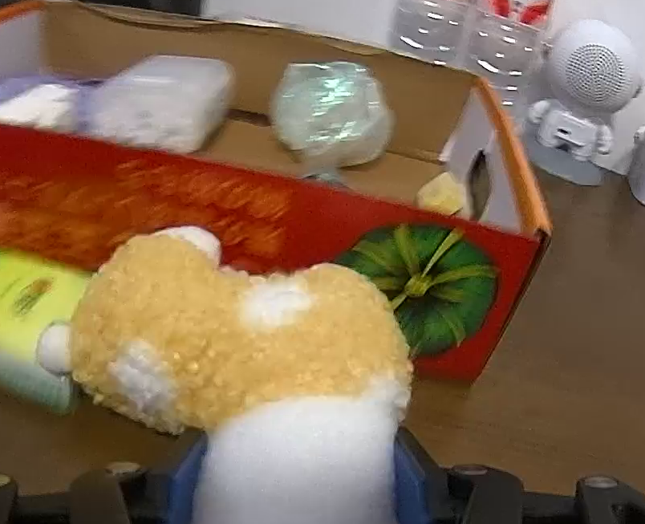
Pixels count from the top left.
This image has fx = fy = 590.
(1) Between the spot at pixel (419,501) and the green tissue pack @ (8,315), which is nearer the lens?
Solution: the spot at pixel (419,501)
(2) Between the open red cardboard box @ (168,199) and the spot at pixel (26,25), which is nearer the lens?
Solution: the open red cardboard box @ (168,199)
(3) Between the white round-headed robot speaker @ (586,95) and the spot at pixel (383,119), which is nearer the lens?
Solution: the spot at pixel (383,119)
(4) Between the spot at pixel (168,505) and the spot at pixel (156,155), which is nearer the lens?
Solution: the spot at pixel (168,505)
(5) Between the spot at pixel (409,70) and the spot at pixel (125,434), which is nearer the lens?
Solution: the spot at pixel (125,434)
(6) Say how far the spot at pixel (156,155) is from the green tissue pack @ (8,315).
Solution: approximately 7.5 cm
